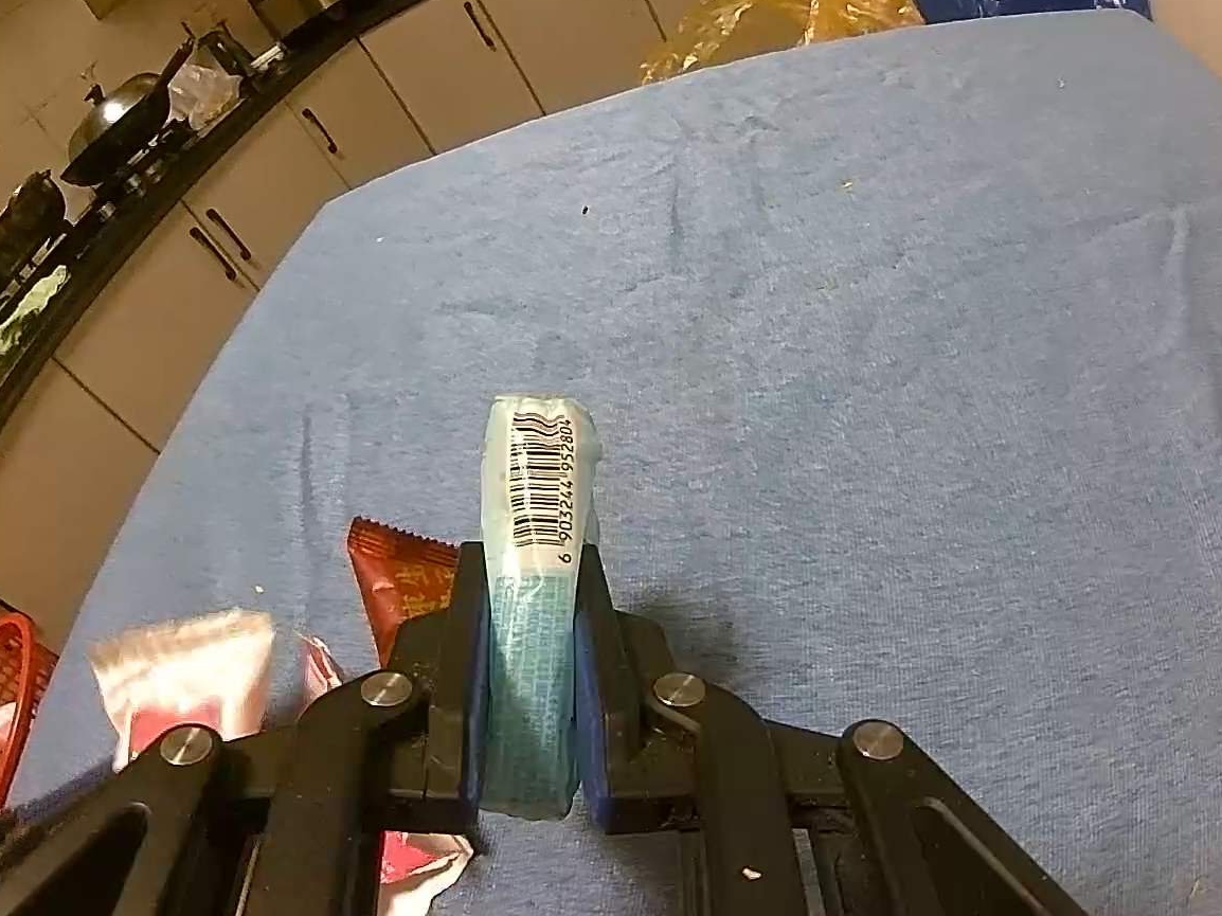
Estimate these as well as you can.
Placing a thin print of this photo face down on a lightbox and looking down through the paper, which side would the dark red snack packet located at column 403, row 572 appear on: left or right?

Right.

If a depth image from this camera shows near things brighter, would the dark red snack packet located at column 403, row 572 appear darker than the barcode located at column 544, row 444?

Yes.

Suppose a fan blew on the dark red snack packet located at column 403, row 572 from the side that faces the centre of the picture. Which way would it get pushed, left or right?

Left.

